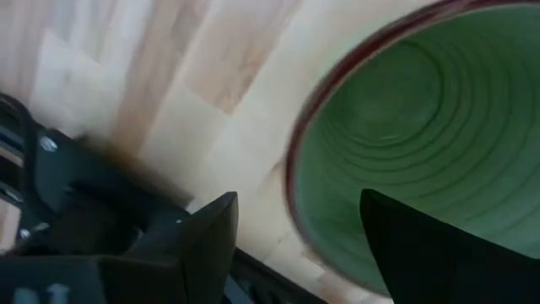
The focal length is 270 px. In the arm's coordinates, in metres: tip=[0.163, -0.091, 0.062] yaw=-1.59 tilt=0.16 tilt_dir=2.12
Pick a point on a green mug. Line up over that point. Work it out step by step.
Green mug: pixel (417, 127)
Going straight down, the gripper lands at: (304, 135)
Offset right in the image ≈ 0.067 m
Offset up in the image ≈ 0.009 m
Image right, in the arm's axes = (cos(yaw), sin(yaw)) = (cos(-1.59), sin(-1.59)) = (-0.019, -1.000)
Image up, in the arm's axes = (-sin(yaw), cos(yaw)) = (1.000, -0.019)
Move = offset right · image right + offset up · image up = 0.067 · (-0.019, -1.000) + 0.009 · (1.000, -0.019) = (0.008, -0.067) m
Target = tip + move = (0.163, -0.091) + (0.008, -0.067) = (0.171, -0.158) m
Distance to move = √(0.008² + (-0.067)²) = 0.067 m
Lined up before moving (within 0.02 m)? 0.067 ≥ 0.02, so no
